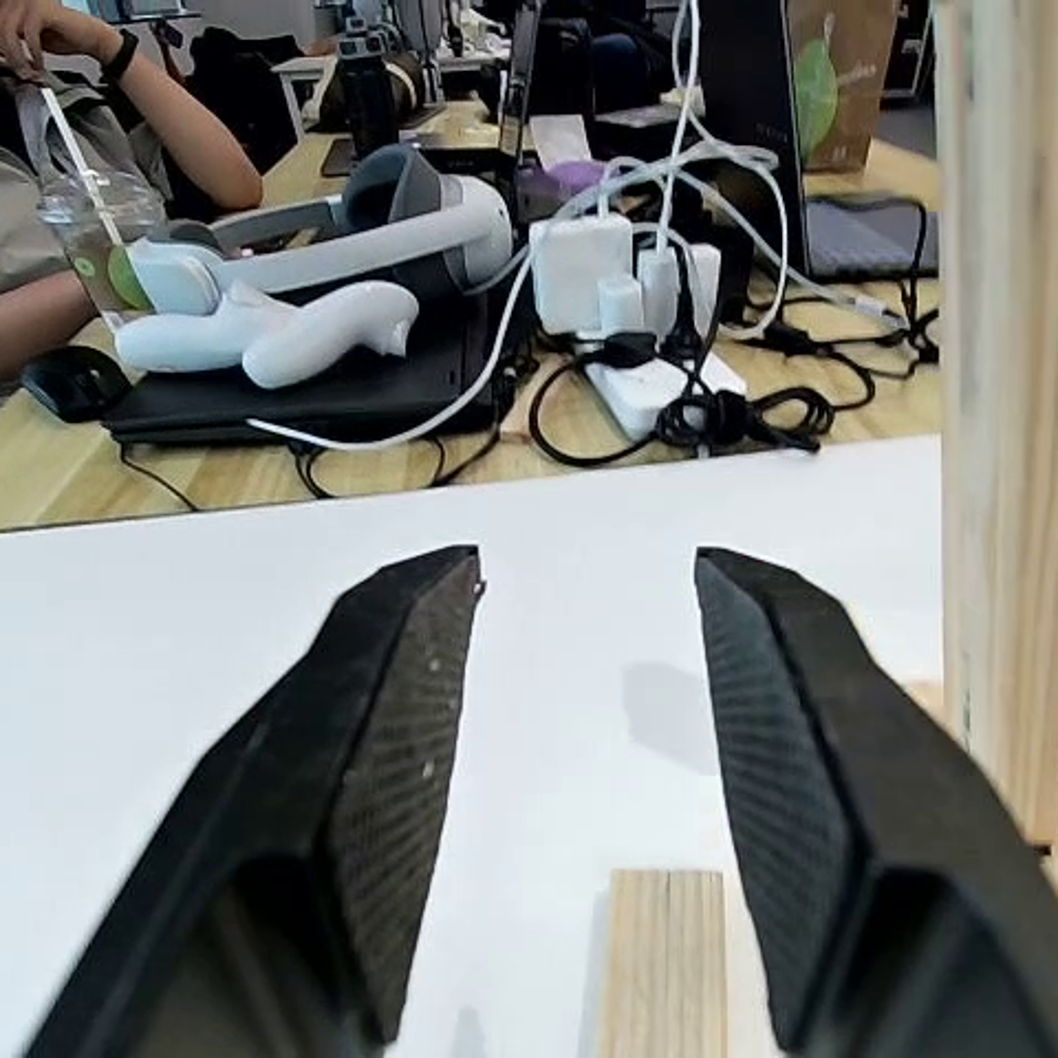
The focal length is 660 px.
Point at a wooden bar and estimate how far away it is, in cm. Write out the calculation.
Location: (664, 990)
Edge pixels: (609, 964), (724, 964)
Apparent span = 724 − 609 = 115 px
Physical span ≈ 3.2 cm
Distance = focal length × physical span / apparent span = 660 × 3.2 / 115 = 18.4 cm
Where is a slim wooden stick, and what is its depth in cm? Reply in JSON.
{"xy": [1030, 76], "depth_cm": 11.6}
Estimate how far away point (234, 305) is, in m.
0.467
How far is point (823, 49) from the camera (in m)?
1.020
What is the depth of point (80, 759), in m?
0.262
